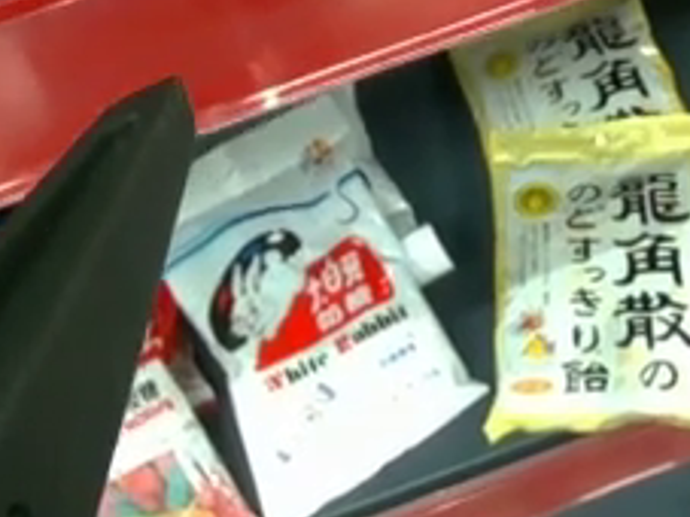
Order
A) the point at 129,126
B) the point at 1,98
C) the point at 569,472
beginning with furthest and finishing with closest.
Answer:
the point at 569,472, the point at 1,98, the point at 129,126

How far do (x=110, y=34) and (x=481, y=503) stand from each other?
0.42 metres

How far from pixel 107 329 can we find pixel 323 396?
469mm

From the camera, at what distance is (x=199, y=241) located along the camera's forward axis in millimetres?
614

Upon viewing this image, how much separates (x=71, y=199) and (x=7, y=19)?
10.5 centimetres

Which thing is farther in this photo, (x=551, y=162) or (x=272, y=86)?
(x=551, y=162)

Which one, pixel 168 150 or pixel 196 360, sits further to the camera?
pixel 196 360

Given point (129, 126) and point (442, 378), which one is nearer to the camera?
point (129, 126)

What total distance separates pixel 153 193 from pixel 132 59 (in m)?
0.10

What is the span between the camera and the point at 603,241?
1.854 ft

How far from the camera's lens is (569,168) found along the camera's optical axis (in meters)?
0.60

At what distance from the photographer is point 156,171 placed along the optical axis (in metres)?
0.12

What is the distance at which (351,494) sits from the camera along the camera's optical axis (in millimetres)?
573

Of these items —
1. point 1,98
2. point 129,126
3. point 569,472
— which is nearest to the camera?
point 129,126

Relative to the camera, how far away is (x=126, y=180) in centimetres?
11.3

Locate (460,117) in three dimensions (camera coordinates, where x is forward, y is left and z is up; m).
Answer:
(0.661, -0.077, 0.092)

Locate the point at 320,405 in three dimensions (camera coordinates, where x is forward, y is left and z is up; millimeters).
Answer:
(572, 11, -81)

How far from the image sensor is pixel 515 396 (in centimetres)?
54.4

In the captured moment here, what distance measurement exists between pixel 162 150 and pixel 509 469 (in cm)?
47.1

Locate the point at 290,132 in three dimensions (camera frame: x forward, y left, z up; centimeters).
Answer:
(62.0, 3.1, 7.6)

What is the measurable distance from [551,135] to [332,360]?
0.623 feet

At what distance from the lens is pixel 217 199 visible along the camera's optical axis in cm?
61.8

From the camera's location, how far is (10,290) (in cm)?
10.1
